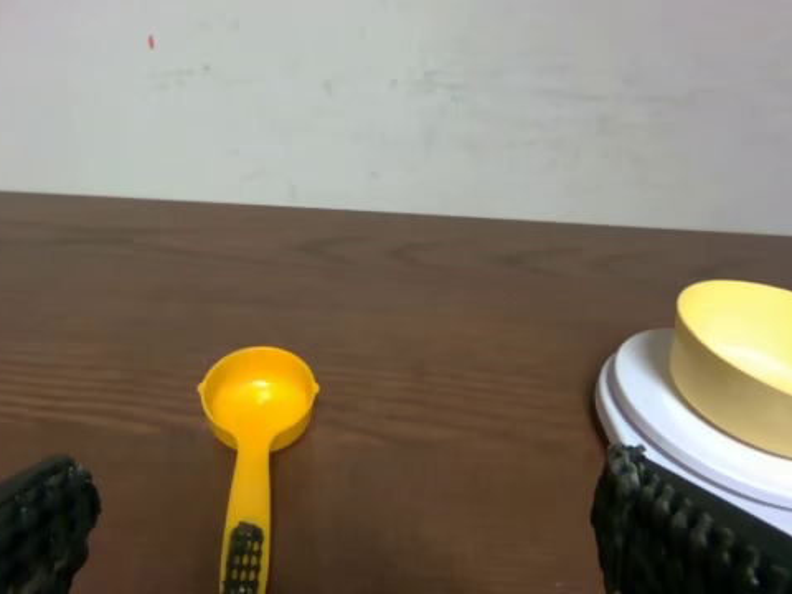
I need to know whether the pale-yellow bowl seen at (771, 348) is less than 200 mm from the hand's fingertips. Write 1 for yes and 0 for no.
=> 0
How big is the gap between the gripper tips and the yellow scoop seen at (258, 388)?
=> 241 mm
